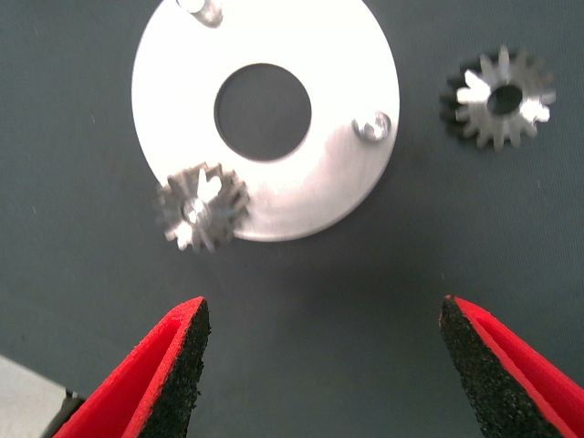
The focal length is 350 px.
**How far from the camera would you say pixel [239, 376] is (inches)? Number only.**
9

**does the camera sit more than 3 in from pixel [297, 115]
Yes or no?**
Yes

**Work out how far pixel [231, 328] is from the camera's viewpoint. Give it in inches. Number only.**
9

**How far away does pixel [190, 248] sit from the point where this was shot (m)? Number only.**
0.21

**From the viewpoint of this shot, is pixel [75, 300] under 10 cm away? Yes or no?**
No

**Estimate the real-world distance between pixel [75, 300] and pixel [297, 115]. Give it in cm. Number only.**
19

